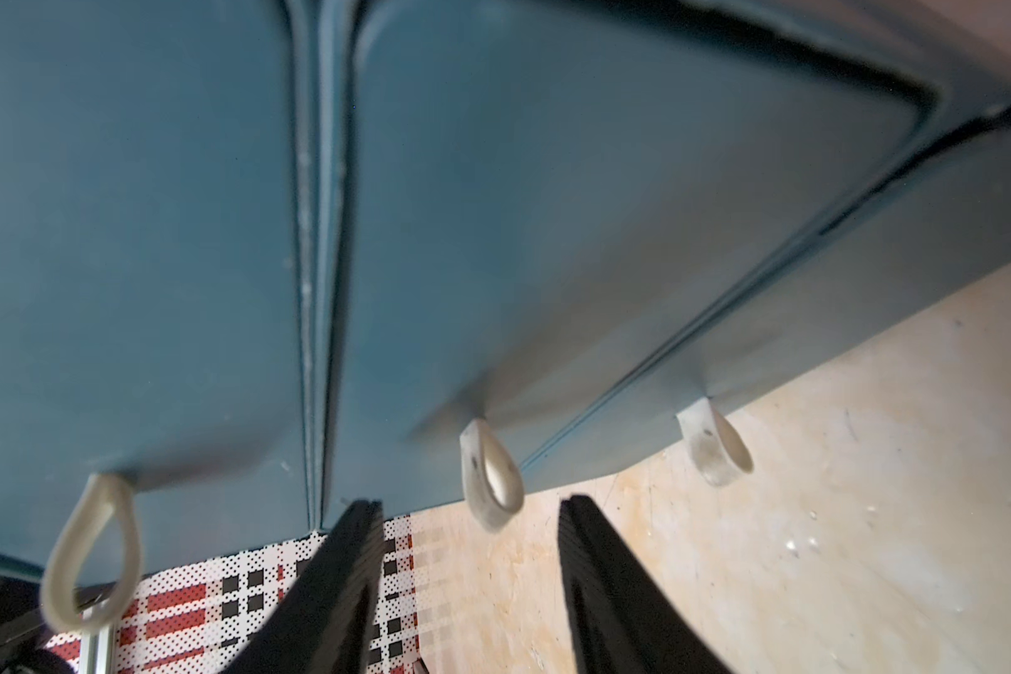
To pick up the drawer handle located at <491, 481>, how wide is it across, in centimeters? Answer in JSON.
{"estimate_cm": 1.4}

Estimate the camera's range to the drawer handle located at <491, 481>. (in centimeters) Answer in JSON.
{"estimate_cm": 9.8}

